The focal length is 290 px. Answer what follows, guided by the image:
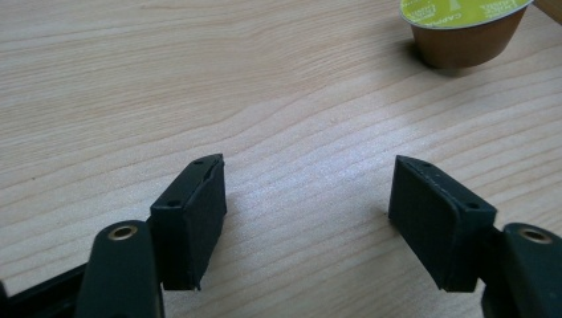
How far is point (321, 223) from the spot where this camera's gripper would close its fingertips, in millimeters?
18

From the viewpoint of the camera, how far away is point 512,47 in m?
0.160

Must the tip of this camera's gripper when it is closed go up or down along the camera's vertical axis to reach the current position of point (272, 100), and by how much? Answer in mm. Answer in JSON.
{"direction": "up", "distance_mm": 36}

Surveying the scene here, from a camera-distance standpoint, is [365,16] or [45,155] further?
[365,16]

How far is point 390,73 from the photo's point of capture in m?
0.148

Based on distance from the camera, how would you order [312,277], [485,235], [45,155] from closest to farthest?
[485,235], [312,277], [45,155]

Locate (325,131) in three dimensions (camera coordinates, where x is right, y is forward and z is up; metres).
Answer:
(0.020, 0.129, 0.012)

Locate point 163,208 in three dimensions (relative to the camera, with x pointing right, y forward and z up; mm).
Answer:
(-26, 63, -11)

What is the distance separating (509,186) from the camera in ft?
0.383

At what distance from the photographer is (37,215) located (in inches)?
4.24

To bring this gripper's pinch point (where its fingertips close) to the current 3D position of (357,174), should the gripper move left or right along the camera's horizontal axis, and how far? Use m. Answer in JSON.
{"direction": "right", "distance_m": 0.022}

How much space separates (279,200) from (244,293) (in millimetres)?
35

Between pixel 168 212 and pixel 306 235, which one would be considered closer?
pixel 168 212

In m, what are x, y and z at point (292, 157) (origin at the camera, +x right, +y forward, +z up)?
(0.005, 0.122, 0.001)

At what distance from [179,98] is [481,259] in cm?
12.9

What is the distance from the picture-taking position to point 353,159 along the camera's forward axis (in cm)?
12.2

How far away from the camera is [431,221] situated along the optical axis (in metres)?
0.071

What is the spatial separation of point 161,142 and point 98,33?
0.086 metres

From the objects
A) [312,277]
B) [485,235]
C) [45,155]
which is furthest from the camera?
[45,155]

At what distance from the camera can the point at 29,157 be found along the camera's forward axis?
120 millimetres

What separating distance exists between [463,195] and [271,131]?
81mm

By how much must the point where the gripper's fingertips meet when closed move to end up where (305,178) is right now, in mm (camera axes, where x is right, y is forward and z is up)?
(0, 4, 0)

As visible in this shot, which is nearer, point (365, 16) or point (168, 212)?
point (168, 212)

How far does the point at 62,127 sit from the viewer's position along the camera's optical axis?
127 millimetres

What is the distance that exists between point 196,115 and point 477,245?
114 mm

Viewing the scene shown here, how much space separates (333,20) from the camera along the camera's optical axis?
0.552ft

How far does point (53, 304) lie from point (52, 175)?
0.244 ft
